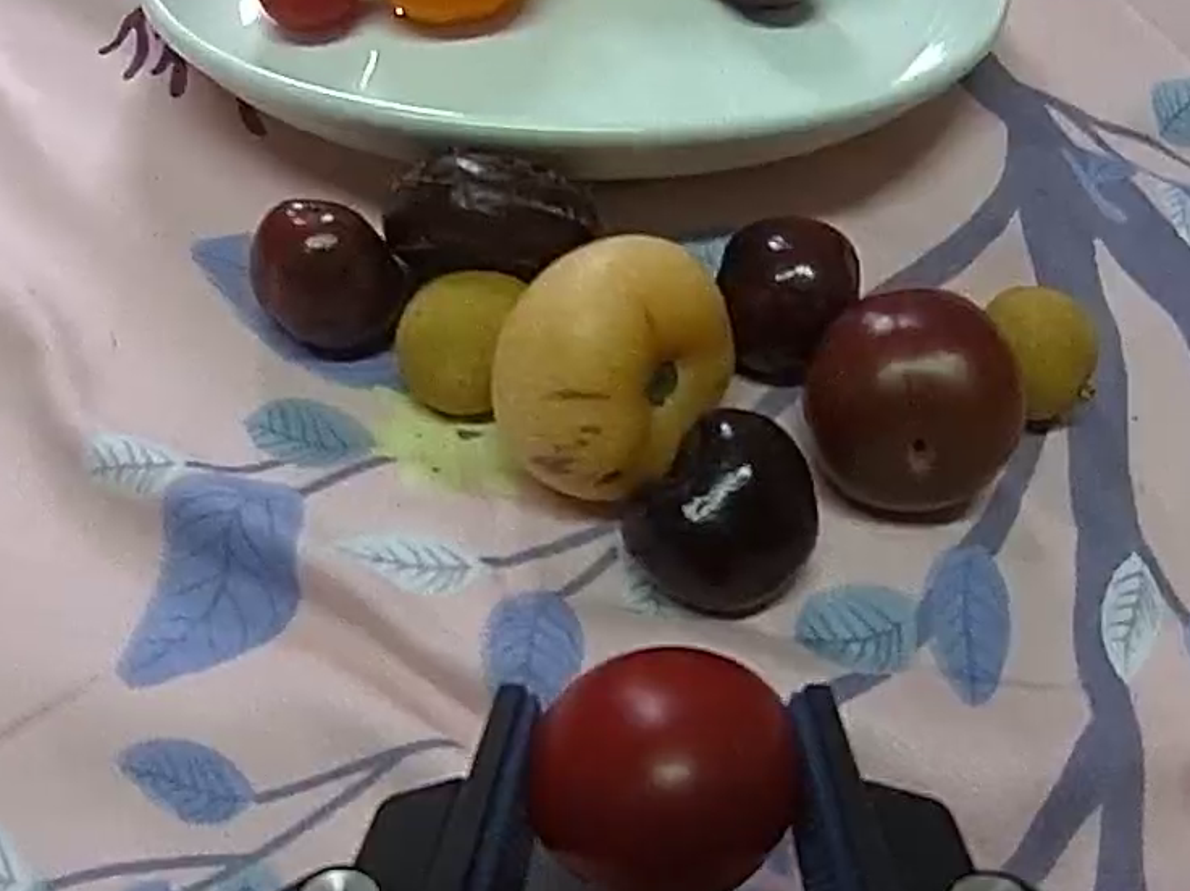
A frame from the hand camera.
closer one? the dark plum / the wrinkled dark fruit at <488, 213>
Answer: the dark plum
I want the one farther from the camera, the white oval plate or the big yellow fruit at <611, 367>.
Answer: the white oval plate
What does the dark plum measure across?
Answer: 3.3 cm
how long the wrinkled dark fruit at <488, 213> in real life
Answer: 4.2 cm
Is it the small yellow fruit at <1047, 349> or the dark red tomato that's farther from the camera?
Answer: the small yellow fruit
